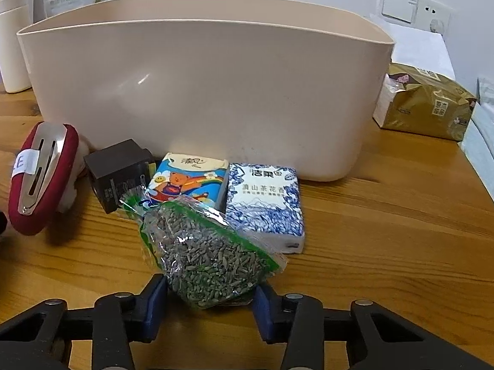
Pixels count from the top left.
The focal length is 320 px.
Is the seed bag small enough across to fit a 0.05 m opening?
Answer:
Yes
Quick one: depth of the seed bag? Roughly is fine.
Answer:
0.12 m
